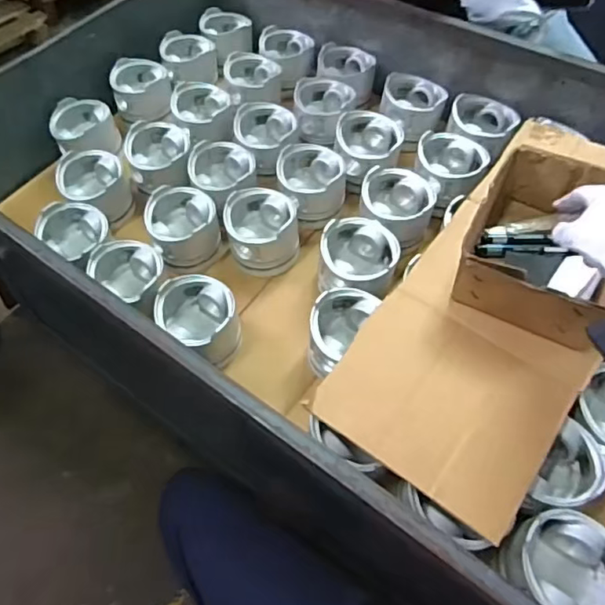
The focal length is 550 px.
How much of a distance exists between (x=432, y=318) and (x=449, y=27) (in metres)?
0.53

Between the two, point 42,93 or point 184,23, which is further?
point 184,23

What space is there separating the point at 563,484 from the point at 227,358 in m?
0.42

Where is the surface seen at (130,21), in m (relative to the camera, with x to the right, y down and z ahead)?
(-0.326, -0.530, 0.977)

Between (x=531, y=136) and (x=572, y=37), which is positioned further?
(x=572, y=37)

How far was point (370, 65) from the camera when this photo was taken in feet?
3.26

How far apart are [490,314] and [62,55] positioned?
785 millimetres

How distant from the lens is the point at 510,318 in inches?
25.47

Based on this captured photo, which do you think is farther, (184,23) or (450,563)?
(184,23)

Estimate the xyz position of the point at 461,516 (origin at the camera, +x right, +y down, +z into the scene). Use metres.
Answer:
(0.149, 0.205, 0.558)

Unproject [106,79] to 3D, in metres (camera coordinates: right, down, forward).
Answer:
(-0.356, -0.403, 0.936)

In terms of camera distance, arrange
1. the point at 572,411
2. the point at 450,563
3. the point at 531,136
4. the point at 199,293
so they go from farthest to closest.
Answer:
the point at 531,136
the point at 199,293
the point at 572,411
the point at 450,563

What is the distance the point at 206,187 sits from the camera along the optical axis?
2.693 ft

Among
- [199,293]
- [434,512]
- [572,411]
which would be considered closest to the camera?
[434,512]

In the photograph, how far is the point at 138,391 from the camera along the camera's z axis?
107.3 cm

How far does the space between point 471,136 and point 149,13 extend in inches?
25.27

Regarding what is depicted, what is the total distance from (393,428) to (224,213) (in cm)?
37.6

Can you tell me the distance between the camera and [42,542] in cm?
107.4

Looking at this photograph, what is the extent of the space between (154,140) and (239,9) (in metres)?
0.36

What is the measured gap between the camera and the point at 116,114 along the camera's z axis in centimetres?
95.9

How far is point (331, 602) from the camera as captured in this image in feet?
1.84

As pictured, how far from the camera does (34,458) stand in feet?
3.92

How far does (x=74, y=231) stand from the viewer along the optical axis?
0.80 meters
